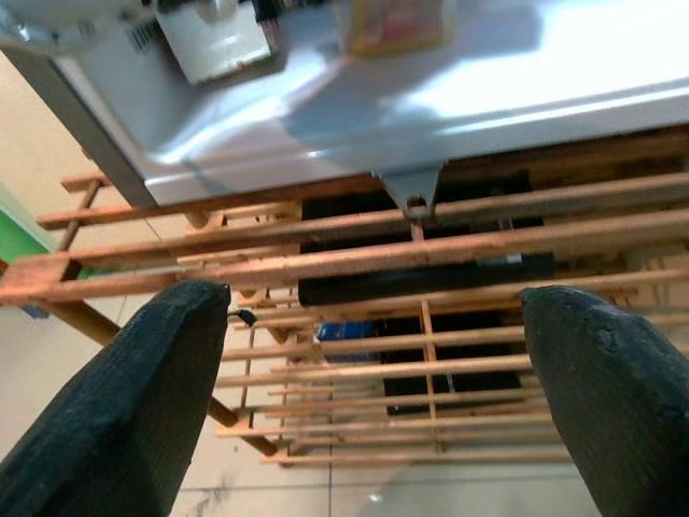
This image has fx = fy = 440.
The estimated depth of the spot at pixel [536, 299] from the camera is 95 mm.
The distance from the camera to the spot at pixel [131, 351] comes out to 66 mm.
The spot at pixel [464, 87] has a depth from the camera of 266 mm.
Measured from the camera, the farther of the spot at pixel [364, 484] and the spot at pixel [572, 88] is the spot at pixel [364, 484].
